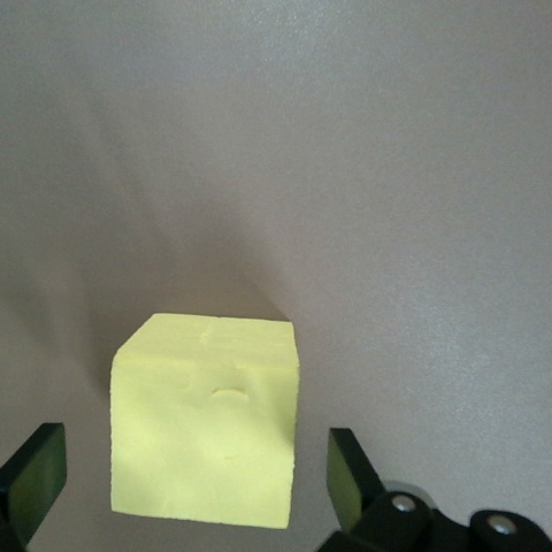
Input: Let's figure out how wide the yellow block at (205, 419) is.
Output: 62 millimeters.
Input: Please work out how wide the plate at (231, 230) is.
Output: No plate visible.
